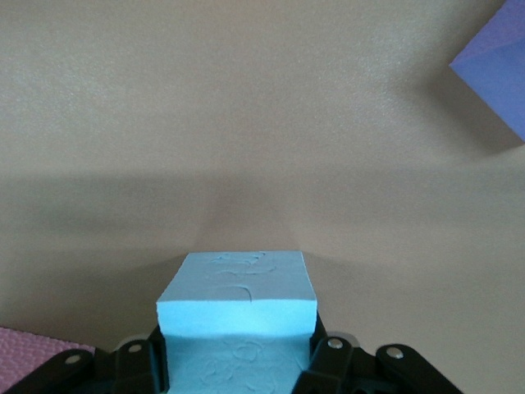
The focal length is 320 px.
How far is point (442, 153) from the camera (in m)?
0.164
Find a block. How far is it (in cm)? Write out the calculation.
Location: (238, 311)
Edge pixels: (158, 322), (315, 322)
Size in pixels = 315 − 158 = 157 px
Real size ≈ 5.8 cm
Distance from the camera = focal length × real size / size in pixels = 320 × 5.8 / 157 = 11.8 cm
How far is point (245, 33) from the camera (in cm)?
15.3
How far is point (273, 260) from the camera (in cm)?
15.6
